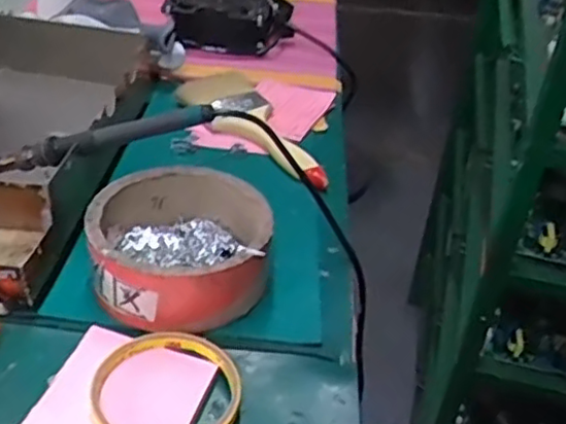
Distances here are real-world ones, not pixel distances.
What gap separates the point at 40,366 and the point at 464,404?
610 millimetres

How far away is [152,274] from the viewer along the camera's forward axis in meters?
0.418

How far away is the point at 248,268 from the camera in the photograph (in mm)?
442

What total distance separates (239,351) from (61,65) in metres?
0.368

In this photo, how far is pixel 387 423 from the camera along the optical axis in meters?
1.430

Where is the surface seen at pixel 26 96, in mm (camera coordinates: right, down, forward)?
(-238, -108, 648)

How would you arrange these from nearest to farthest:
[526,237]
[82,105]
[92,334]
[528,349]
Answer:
1. [92,334]
2. [82,105]
3. [526,237]
4. [528,349]

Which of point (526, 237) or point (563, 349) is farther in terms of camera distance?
point (563, 349)

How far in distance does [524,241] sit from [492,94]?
294 mm

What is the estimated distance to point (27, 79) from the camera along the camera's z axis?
0.667 m

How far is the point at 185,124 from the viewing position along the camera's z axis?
485 millimetres

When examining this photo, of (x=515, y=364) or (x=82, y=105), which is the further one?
(x=515, y=364)

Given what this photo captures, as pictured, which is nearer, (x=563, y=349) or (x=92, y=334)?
(x=92, y=334)

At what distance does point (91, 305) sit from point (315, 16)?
56.5 centimetres

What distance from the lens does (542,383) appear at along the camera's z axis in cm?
75.2

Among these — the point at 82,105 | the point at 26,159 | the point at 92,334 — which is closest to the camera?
the point at 92,334

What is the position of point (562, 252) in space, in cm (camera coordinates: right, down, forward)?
(27.9, 4.1, 69.9)

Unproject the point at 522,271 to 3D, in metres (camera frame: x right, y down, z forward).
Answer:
(0.230, 0.057, 0.673)

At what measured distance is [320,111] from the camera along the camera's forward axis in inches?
26.86

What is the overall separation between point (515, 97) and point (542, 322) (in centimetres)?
29.4

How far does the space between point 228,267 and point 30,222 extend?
13.8 centimetres

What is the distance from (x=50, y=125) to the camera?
2.023ft

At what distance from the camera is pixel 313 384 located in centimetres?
42.9
